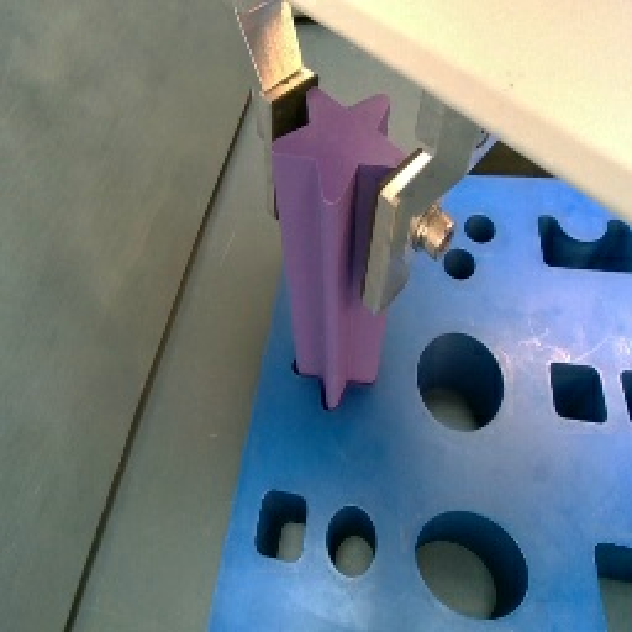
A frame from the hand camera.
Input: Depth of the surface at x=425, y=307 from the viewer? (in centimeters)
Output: around 22.0 centimeters
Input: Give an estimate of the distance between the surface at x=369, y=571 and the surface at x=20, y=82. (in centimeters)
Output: around 31.5 centimeters
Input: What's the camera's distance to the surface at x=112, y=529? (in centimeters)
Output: around 23.8 centimeters
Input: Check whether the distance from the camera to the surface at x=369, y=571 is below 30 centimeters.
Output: yes
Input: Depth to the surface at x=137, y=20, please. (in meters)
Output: around 0.335 meters
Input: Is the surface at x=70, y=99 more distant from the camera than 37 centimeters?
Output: no
